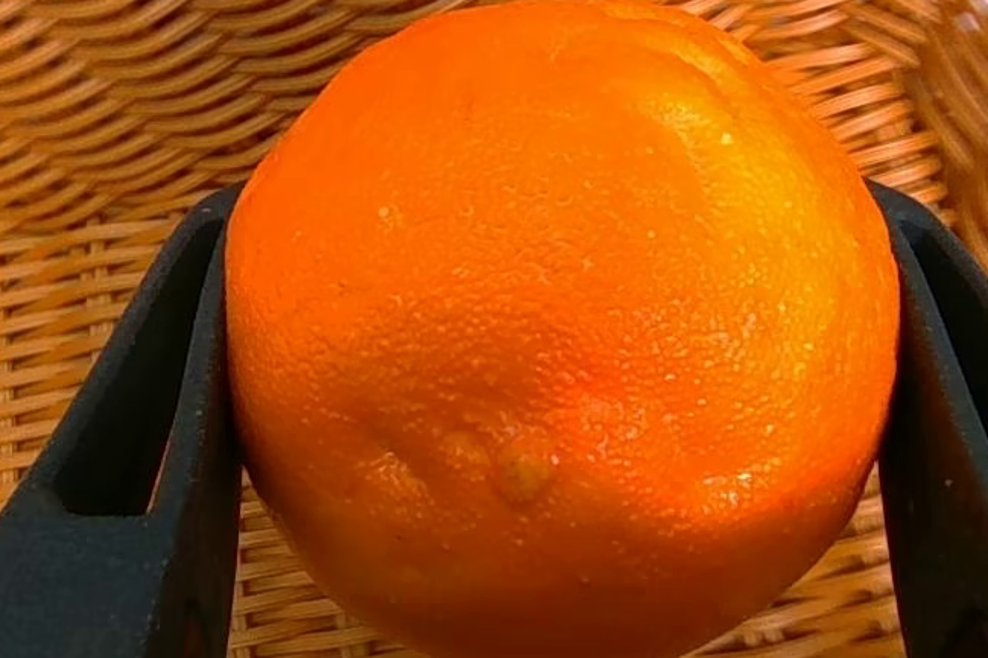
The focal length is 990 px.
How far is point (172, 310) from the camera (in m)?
0.11
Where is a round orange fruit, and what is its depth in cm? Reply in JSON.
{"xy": [563, 271], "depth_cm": 8.5}
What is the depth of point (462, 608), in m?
0.09
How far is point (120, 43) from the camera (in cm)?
17.5
